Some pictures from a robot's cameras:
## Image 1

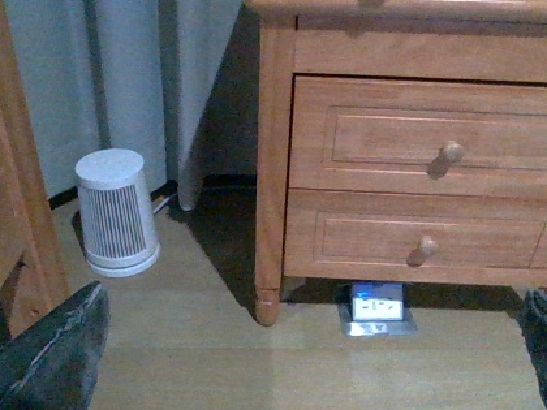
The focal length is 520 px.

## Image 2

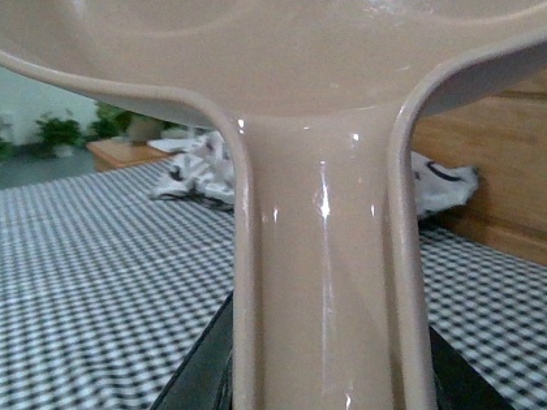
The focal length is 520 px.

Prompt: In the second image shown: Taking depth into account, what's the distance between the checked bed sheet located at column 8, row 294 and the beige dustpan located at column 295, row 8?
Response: about 76.1 centimetres

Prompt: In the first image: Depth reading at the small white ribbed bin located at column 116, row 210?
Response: about 83.0 centimetres

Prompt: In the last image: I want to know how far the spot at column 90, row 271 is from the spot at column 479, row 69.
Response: about 82.9 centimetres

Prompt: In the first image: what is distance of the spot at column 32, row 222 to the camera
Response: about 56.0 centimetres

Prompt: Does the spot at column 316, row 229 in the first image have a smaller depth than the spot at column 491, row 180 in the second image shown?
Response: yes

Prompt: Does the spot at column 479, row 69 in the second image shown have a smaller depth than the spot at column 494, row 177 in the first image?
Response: yes

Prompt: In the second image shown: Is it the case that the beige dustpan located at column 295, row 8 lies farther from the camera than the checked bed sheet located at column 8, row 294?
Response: no

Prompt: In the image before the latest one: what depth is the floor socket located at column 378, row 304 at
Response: about 79.3 centimetres

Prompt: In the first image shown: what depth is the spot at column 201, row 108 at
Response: about 92.5 centimetres

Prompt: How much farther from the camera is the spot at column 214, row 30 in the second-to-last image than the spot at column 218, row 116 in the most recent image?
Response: 78.4 centimetres

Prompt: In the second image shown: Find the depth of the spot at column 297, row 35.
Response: about 16.0 centimetres

